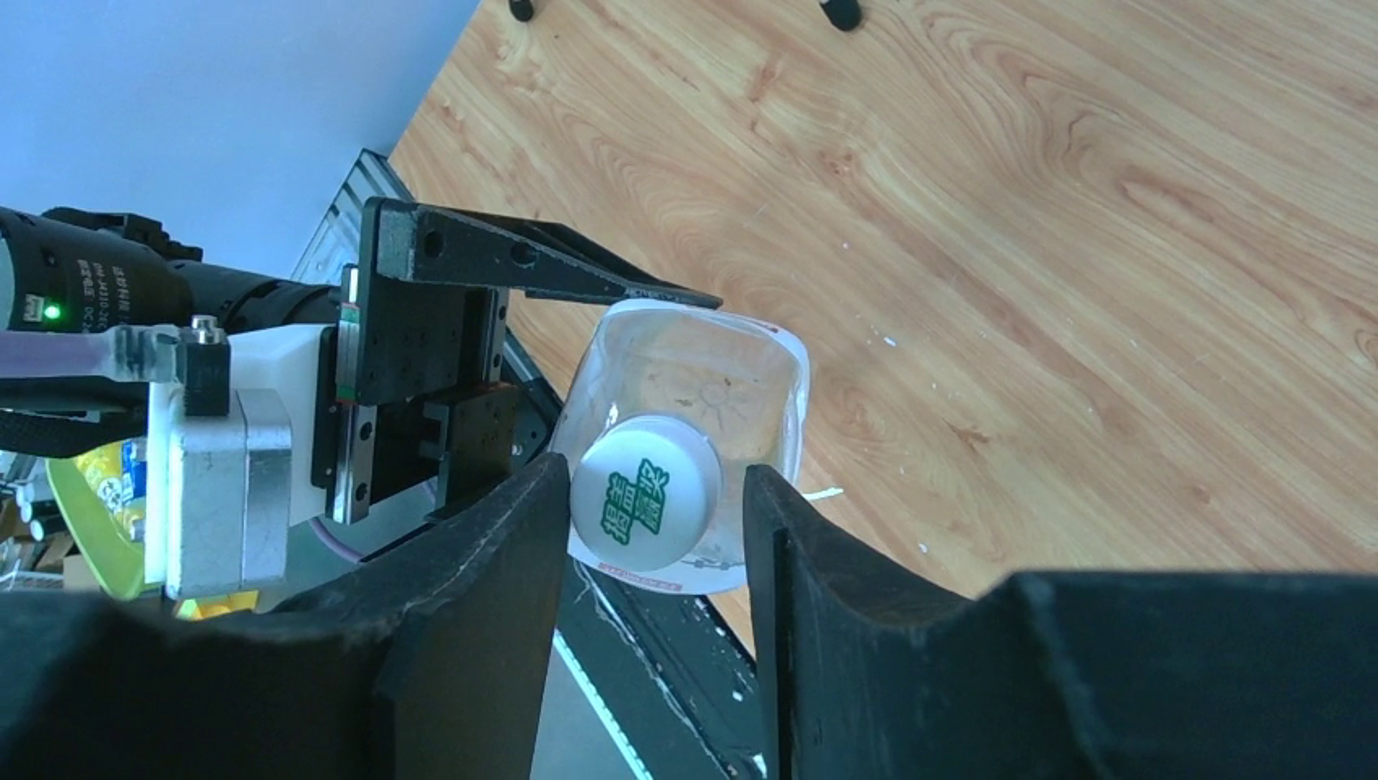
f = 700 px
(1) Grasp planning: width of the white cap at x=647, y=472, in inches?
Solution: 1.2 in
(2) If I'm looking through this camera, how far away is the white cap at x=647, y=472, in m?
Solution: 0.134 m
